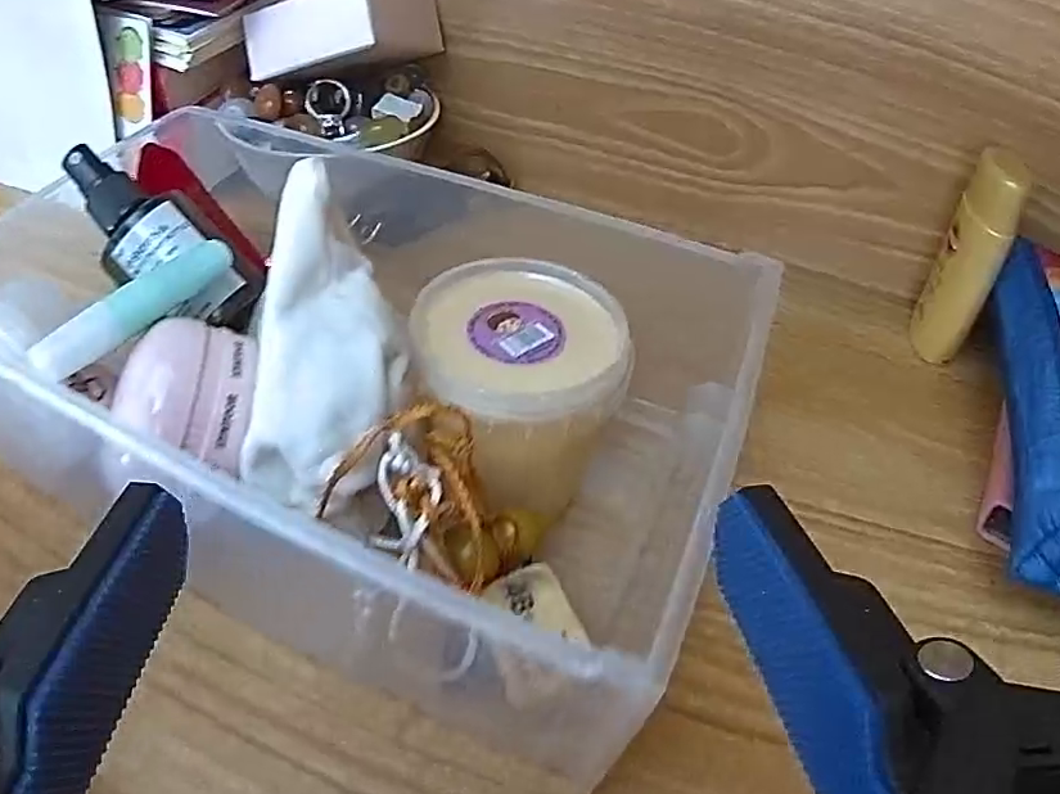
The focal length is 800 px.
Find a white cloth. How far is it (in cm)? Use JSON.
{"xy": [333, 346], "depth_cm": 20.6}
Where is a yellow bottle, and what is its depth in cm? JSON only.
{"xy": [989, 207], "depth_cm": 28.1}
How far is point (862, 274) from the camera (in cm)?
37.3
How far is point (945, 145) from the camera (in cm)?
32.2
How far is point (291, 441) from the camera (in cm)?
20.3
